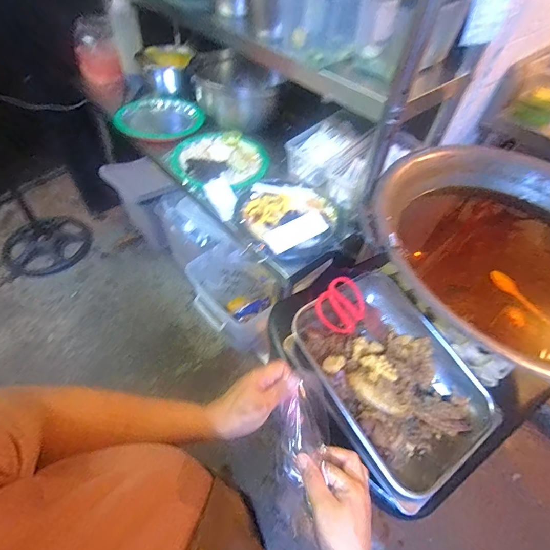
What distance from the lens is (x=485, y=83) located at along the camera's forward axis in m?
0.924

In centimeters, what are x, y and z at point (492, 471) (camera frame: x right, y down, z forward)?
(78.7, 71.0, 124.9)

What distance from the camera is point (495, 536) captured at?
1.169 meters

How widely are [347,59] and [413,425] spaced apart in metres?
0.703

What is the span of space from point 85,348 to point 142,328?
0.225m

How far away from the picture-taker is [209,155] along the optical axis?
2.935ft

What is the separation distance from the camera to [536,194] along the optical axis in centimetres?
76.6

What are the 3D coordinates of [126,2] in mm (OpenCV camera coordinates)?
(-455, -838, 991)

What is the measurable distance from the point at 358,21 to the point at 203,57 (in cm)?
53.7

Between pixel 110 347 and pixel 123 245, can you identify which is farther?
pixel 123 245

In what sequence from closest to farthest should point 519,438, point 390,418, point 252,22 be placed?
point 390,418, point 252,22, point 519,438

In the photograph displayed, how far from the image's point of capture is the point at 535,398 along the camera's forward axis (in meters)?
0.667

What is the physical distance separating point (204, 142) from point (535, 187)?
2.724 ft

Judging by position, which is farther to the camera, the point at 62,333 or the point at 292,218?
the point at 62,333

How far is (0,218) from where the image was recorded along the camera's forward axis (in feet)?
5.920

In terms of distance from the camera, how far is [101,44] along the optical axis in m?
1.090

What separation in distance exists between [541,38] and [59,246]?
208.5cm

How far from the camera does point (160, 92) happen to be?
1.078m

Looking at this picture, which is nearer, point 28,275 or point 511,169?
point 511,169

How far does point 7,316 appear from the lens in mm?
1413

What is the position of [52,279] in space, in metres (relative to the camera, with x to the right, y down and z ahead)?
(-1.051, 0.020, 1.562)

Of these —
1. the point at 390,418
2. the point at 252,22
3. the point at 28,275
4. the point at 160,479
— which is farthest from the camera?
the point at 28,275

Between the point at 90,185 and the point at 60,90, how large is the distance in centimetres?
56.1
